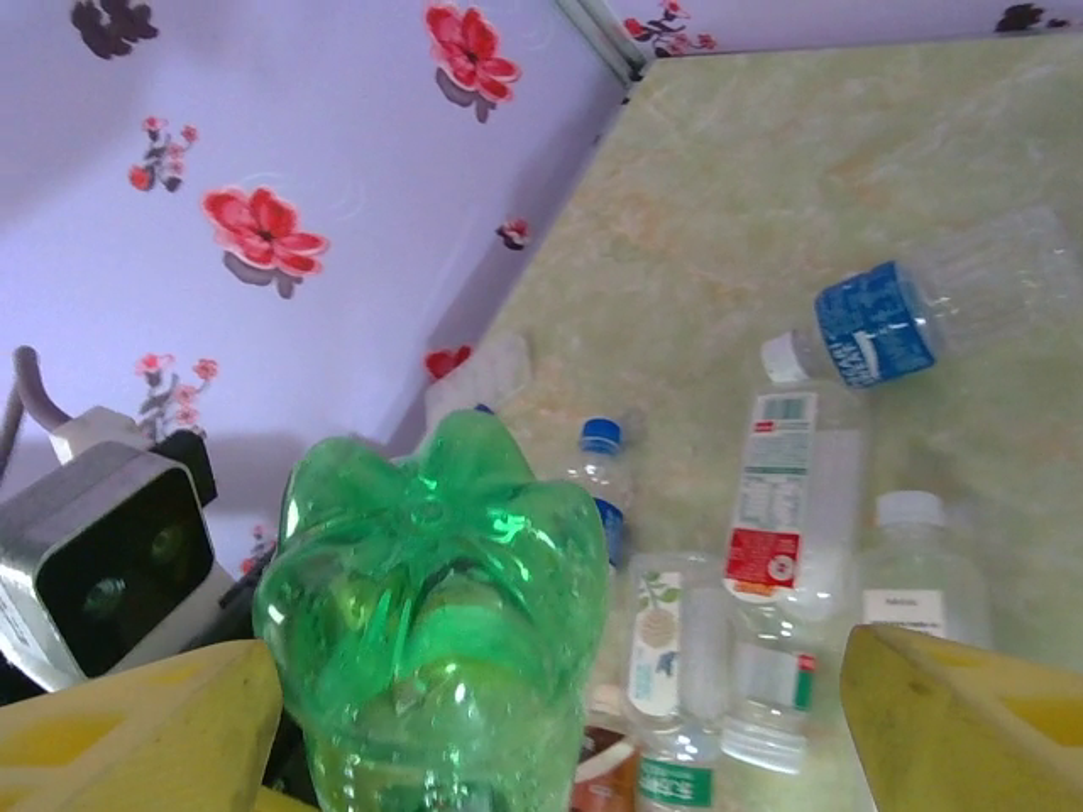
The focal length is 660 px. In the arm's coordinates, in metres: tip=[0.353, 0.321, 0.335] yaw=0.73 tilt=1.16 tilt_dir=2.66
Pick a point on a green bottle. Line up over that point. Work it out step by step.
Green bottle: at (430, 609)
Going straight down, the gripper lands at: (1012, 784)
Gap right in the picture ≈ -0.019 m
Gap up in the picture ≈ 0.010 m
Picture right, in the arm's axes = (cos(yaw), sin(yaw)) = (cos(0.73), sin(0.73)) = (0.745, 0.667)
Picture up, in the arm's axes = (-sin(yaw), cos(yaw)) = (-0.667, 0.745)
Move = gap right × picture right + gap up × picture up = -0.019 × (0.745, 0.667) + 0.010 × (-0.667, 0.745) = (-0.021, -0.005) m
Goal = tip + move = (0.353, 0.321) + (-0.021, -0.005) = (0.332, 0.316) m
Distance to move = √((-0.021)² + (-0.005)²) = 0.022 m
Lined up to begin with (within 0.02 m)? 0.022 ≥ 0.02, so no
